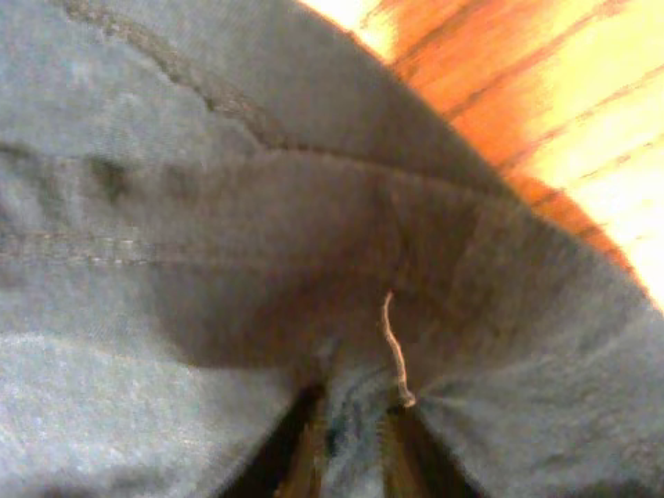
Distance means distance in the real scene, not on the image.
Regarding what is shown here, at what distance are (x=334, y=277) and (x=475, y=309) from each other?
0.03m

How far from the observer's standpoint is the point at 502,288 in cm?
7.9

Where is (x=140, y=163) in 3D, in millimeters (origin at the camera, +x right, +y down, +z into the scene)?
(-34, -15, 80)

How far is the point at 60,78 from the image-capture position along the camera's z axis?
0.08 meters

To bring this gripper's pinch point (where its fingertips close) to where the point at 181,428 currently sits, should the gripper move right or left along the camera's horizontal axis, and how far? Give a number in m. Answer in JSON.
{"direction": "left", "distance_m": 0.038}

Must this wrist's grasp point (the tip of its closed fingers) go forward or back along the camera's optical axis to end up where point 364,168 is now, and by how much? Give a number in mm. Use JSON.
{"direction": "back", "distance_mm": 21}

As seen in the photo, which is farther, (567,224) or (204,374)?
(204,374)

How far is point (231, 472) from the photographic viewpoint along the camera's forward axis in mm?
111

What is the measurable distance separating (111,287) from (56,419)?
0.05 m

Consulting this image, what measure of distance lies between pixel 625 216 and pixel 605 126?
0.052 feet

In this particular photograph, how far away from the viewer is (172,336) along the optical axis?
0.302 ft

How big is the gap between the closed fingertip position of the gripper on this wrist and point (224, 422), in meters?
0.03

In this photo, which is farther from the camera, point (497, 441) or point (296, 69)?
point (497, 441)

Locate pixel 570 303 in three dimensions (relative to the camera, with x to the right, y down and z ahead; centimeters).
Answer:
(4.2, 1.0, 7.7)

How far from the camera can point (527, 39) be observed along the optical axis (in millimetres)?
62

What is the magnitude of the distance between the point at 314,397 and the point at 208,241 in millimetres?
36

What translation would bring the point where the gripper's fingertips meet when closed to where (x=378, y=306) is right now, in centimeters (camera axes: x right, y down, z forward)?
(0.5, -2.4, -1.1)

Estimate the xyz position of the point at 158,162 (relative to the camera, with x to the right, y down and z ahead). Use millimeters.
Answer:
(-30, -15, 79)

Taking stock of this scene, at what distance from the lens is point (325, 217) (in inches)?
3.07

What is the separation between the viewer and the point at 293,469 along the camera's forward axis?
6.1 centimetres

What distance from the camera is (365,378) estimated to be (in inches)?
3.53

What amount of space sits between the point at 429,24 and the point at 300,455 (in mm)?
65

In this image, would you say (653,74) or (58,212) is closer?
(653,74)

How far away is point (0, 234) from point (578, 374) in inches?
4.48

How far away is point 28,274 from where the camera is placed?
0.09m
